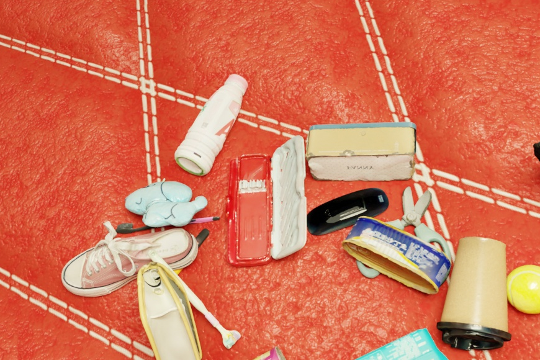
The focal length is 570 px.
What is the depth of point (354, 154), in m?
0.871
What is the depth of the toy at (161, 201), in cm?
94.9
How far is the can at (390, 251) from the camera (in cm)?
80.6
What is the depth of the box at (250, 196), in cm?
91.9
